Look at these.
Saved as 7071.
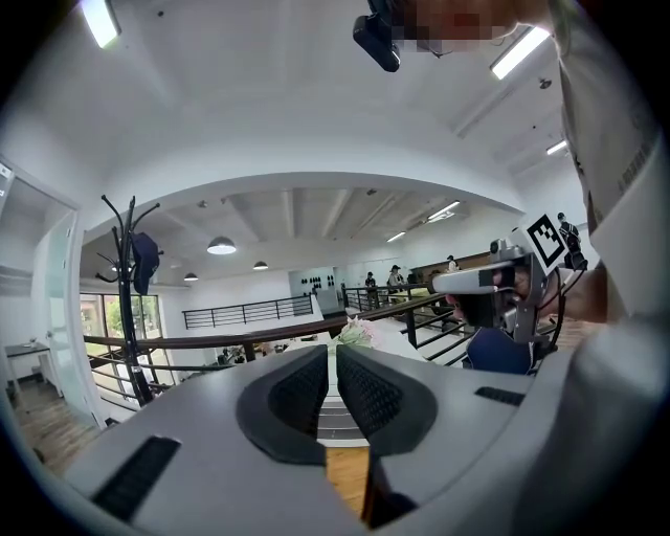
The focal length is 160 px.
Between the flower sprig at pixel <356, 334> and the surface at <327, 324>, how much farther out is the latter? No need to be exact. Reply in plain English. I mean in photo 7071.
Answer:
by 2 feet
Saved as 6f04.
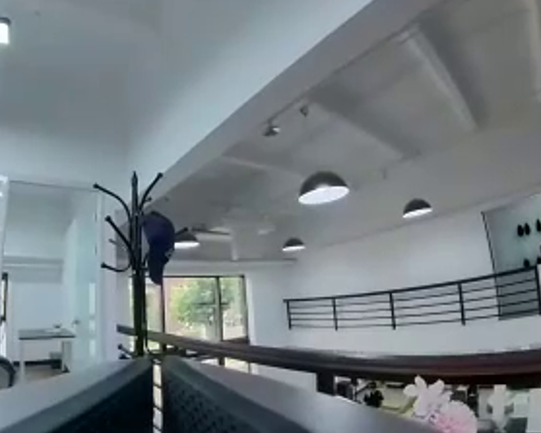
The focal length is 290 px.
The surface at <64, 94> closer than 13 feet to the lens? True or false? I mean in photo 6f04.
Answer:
True
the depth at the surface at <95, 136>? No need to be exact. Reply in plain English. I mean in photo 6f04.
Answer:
I'd estimate 8 feet.
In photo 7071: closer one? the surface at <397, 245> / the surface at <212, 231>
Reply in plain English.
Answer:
The surface at <212, 231> is closer.
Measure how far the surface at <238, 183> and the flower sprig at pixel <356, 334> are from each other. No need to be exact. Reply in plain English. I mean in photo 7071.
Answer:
Best guess: 4 feet.
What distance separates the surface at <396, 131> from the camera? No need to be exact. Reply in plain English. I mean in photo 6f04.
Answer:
Looks like 16 feet.
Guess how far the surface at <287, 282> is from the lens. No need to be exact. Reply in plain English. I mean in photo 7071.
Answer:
About 19 feet.
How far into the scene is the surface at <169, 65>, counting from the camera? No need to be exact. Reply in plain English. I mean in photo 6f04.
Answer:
Somewhere near 7 feet.
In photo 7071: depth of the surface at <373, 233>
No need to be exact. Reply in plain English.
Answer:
Somewhere near 21 feet.
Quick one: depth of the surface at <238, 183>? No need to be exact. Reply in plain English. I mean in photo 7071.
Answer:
3 feet or so.
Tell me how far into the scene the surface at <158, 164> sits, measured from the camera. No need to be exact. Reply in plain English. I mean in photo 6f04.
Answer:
Depth: 7 feet.
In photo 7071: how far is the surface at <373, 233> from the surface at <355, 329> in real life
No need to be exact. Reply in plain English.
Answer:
Best guess: 21 feet.
